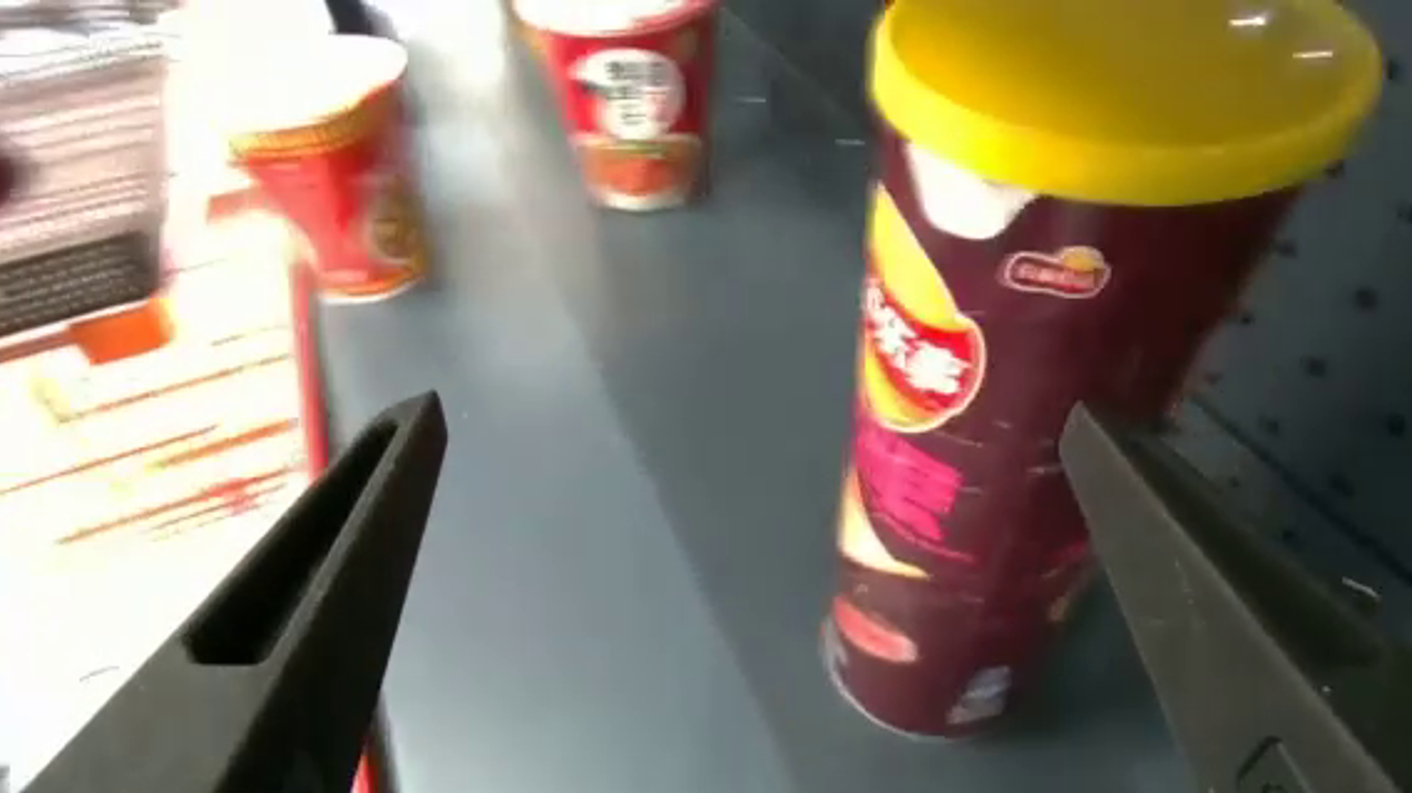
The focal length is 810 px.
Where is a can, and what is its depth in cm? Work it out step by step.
Pixel: (316, 125)
Edges: (255, 178), (409, 161)
Apparent span = √((409 − 255)² + (178 − 161)²) = 155 px
True span ≈ 6.7 cm
Distance = focal length × true span / apparent span = 810 × 6.7 / 155 = 35.0 cm
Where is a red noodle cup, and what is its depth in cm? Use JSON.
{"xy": [625, 48], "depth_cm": 38.2}
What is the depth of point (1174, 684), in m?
0.095
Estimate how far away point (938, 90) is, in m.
0.120
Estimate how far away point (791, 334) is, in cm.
39.2
